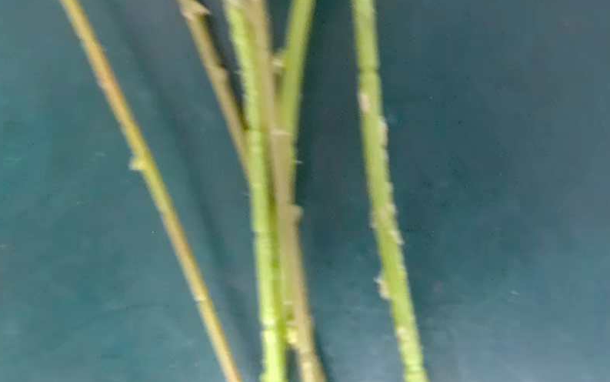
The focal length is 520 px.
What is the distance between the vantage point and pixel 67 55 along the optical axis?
0.16 m

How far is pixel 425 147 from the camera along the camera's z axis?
14.3 cm

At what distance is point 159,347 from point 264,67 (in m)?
0.08

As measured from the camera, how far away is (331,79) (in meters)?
0.14

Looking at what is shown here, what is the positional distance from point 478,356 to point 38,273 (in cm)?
13.2

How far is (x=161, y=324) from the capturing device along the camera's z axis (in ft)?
0.52

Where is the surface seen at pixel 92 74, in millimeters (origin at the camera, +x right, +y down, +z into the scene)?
(-67, -35, 156)

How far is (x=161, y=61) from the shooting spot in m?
0.15

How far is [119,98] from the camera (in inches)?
6.00

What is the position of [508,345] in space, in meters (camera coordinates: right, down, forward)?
(0.053, 0.037, 0.144)

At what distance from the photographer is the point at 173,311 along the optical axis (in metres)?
0.16

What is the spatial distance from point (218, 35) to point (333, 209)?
58 mm

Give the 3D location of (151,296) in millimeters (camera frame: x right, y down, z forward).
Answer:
(-47, 29, 157)

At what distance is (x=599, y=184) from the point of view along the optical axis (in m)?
0.14

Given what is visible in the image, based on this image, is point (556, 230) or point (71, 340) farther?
point (71, 340)

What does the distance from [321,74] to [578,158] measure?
2.73 inches

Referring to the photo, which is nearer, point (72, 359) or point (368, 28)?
point (368, 28)

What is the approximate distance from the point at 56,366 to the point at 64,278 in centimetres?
2.6

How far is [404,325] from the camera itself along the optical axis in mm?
146

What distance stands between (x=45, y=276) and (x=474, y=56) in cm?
14.2
